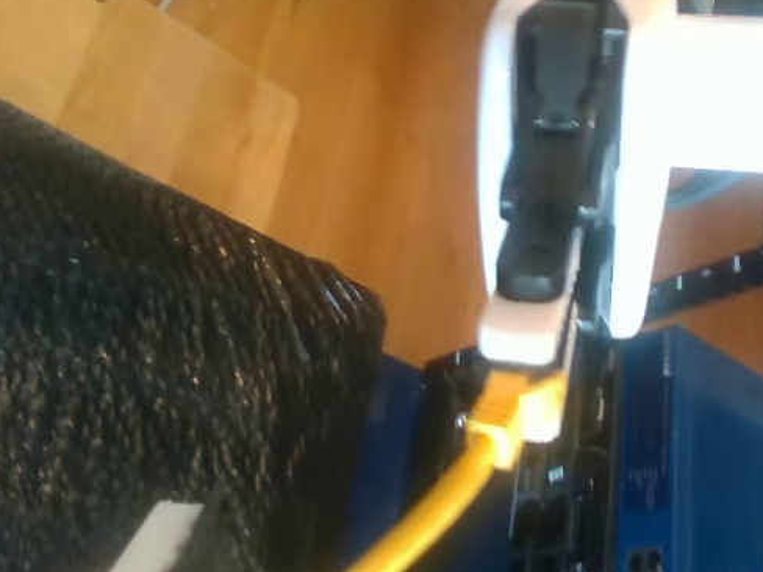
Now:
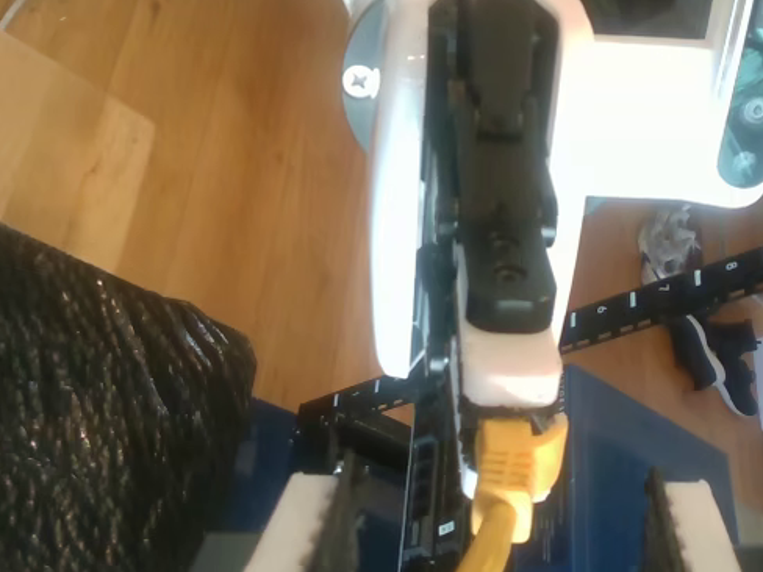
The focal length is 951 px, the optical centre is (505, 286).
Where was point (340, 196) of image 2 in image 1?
[466, 173]
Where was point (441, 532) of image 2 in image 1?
[551, 477]
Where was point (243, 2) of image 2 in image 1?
out of view
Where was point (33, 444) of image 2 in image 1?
[195, 380]
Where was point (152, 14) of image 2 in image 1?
[294, 0]
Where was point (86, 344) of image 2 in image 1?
[241, 294]
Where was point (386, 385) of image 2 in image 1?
hidden
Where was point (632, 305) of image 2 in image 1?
[736, 269]
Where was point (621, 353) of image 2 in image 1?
[744, 335]
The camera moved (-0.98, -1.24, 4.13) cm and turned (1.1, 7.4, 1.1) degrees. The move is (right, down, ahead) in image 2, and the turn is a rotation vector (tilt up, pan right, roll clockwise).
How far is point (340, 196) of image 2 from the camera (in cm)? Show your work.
In image 1: (466, 173)
Lens distortion: small
With the camera's turn undone = (466, 173) rotated by (-1.1, -7.4, -1.1) degrees = (340, 192)
Parallax in y = 192 - 196 = -4 px, too small to triangulate
Estimated depth: about 214.7 cm
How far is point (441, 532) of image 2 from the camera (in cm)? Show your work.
In image 1: (551, 477)
Lens distortion: small
With the camera's turn undone = (551, 477) rotated by (-1.1, -7.4, -1.1) degrees = (432, 497)
Parallax in y = 497 - 532 = -35 px
Pixels from centre = 497 - 286 = 211 px
Depth = (focal length * move down - pixels from centre * move ahead) / parallax = (951 * (-1.24) - 211 * 4.13) / (-35) = (-1179.24 - 871.43) / (-35) = -2050.67 / (-35) = 58.6 cm
